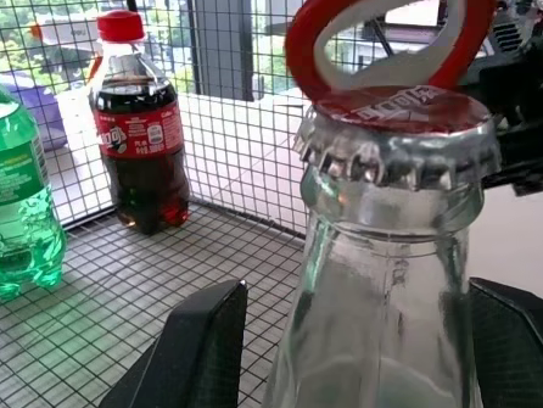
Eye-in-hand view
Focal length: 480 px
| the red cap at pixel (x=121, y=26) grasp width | 28 millimeters |
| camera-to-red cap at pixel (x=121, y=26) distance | 313 millimeters |
